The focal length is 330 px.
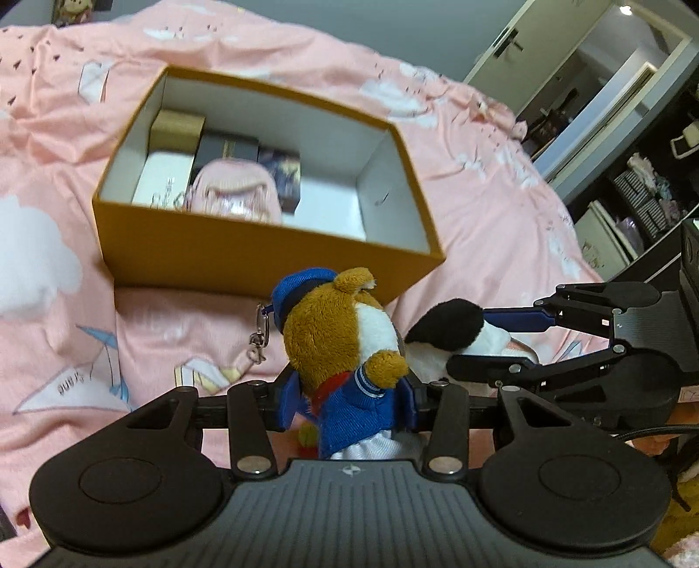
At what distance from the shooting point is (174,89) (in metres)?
0.273

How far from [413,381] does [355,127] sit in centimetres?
35.7

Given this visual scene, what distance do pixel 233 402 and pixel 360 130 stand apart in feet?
1.249

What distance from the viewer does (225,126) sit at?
34.0 cm

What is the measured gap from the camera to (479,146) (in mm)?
875

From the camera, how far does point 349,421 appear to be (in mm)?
111

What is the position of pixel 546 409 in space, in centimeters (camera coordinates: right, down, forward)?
(5.5, 3.3, 7.5)

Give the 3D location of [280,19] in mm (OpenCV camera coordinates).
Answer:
(-404, -1553, 1343)

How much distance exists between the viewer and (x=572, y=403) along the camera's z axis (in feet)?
0.401

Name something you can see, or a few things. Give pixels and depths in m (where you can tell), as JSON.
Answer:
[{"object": "bed", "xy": [481, 227], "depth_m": 0.423}, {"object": "doorway", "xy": [612, 83]}]

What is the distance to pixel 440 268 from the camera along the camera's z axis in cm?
36.8

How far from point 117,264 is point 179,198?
101 millimetres

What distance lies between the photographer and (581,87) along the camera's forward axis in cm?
323.6

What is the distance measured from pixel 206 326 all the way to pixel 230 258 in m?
0.064

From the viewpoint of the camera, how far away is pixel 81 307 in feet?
0.528

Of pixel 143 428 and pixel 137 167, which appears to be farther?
pixel 137 167

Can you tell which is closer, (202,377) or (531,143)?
(202,377)

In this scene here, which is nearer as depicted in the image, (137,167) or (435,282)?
(137,167)
